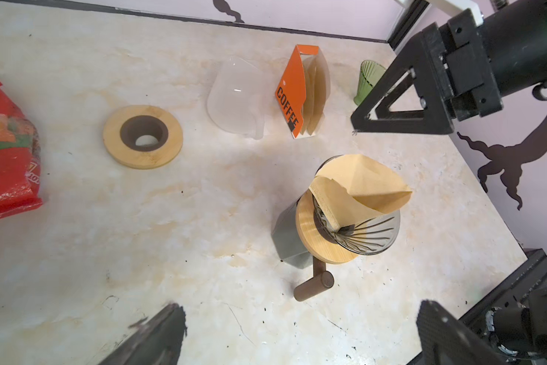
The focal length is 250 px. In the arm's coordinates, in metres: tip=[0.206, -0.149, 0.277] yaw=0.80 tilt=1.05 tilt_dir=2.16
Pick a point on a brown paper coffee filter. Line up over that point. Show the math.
Brown paper coffee filter: at (381, 195)
Spot straight below the gripper: (223, 334)
Offset right in the picture ≈ 0.140 m
Offset up in the picture ≈ 0.126 m
Picture right, in the arm's axes = (cos(yaw), sin(yaw)) = (cos(0.80), sin(0.80)) = (0.697, 0.717)
Picture up, in the arm's axes = (-sin(yaw), cos(yaw)) = (-0.717, 0.697)
Move = offset right * picture right + offset up * picture up = 0.140 * (0.697, 0.717) + 0.126 * (-0.717, 0.697) = (0.007, 0.188) m
Goal = tip + move = (0.206, -0.149) + (0.007, 0.188) = (0.213, 0.039) m
Distance to move = sqrt(0.007^2 + 0.188^2) = 0.188 m
Lined up before the move (within 0.02 m)? 0.188 >= 0.02, so no
